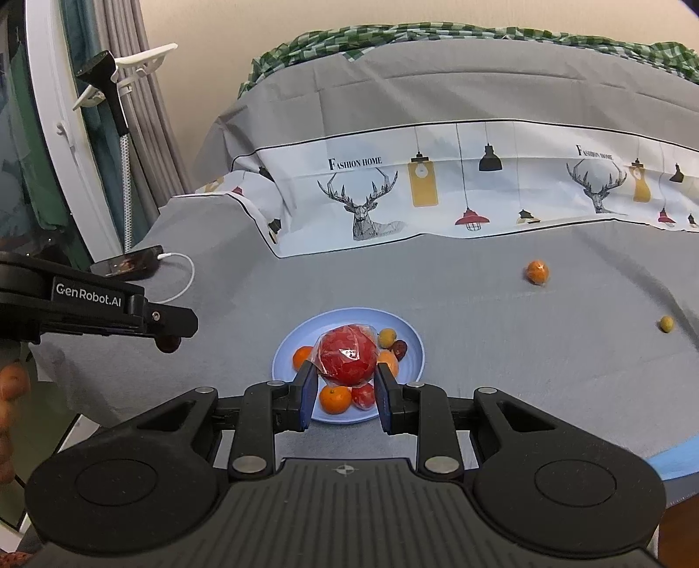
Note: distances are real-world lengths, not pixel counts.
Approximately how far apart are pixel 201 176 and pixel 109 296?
0.87 meters

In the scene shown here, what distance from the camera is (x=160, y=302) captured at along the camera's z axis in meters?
0.39

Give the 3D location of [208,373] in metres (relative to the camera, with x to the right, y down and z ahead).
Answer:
(-0.189, 0.110, 0.412)

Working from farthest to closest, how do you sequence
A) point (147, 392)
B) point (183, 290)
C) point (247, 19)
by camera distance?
point (247, 19) → point (183, 290) → point (147, 392)

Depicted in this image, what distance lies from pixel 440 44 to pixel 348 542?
34.22 inches

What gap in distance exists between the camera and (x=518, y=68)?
554 millimetres

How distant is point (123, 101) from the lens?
630 millimetres

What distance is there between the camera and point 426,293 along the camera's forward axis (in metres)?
0.53

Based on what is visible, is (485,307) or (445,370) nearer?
(445,370)

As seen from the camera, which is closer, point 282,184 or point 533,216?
point 533,216

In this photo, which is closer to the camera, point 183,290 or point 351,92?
point 183,290

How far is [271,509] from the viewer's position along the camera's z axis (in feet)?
0.15

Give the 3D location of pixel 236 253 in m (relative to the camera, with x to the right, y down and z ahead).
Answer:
(-0.206, -0.074, 0.587)

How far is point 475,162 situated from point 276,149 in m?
0.47

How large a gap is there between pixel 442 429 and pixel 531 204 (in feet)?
2.51

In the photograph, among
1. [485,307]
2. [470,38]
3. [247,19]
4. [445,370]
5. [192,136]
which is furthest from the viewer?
[192,136]

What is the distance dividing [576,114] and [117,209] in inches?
53.39

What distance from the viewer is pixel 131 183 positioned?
2.566 feet

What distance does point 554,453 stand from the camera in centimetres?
5.3

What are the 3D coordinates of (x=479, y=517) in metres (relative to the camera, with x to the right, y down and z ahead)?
(0.022, 0.038, 0.042)

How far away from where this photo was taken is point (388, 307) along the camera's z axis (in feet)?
1.71

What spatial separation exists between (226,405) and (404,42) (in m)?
0.85

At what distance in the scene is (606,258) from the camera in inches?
19.44
